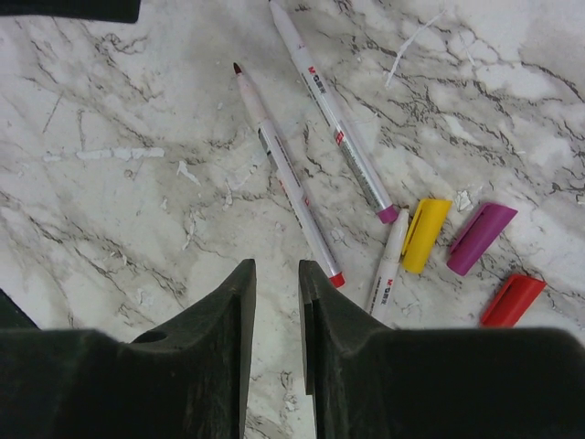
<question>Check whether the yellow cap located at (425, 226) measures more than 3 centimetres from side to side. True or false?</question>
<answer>False</answer>
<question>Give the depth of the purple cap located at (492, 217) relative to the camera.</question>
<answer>17.6 centimetres</answer>
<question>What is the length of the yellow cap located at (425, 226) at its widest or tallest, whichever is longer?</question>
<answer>4.0 centimetres</answer>
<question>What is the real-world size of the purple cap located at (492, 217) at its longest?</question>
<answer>4.0 centimetres</answer>
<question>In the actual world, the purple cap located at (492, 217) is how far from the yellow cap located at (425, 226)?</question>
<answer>3.2 centimetres</answer>
